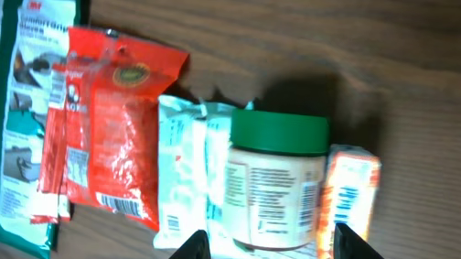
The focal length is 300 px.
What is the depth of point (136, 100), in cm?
23.5
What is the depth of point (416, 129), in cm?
21.1
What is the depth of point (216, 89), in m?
0.249
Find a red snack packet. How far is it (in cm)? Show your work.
Pixel: (123, 68)
Edges: (101, 206), (129, 36)
Span in pixels = √((129 - 101)² + (206 - 36)²) = 172 px
Physical span ≈ 14.8 cm
Depth = focal length · physical span / span in pixels = 300 · 14.8 / 172 = 25.8 cm
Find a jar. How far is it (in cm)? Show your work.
Pixel: (276, 163)
Edges: (265, 249), (282, 114)
Span in pixels = √((282 - 265)² + (249 - 114)²) = 136 px
Physical span ≈ 7.9 cm
Depth = focal length · physical span / span in pixels = 300 · 7.9 / 136 = 17.4 cm
